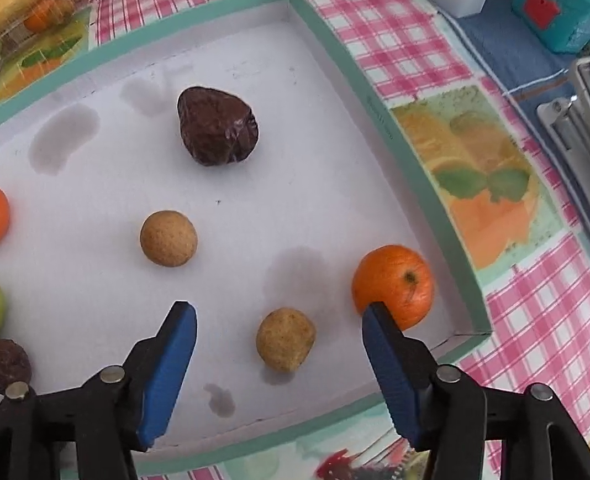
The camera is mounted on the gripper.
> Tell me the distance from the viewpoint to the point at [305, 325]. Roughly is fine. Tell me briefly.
The camera is 13 cm from the point at [305, 325].
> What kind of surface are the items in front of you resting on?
They are resting on a white surface with a raised green rim, set on a patterned, partly checked cloth.
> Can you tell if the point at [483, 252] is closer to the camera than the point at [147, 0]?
yes
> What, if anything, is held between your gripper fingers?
Nothing; the fingers are open.
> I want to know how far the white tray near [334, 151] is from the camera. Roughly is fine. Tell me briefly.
I'd estimate 17 cm.
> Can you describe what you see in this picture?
Your two gripper fingers reach over a white, green-rimmed tray holding several round fruit-like items in brown, orange and dark purplish-brown, with a pink checked cloth around it.
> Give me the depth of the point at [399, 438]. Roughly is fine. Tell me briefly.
The depth is 14 cm.
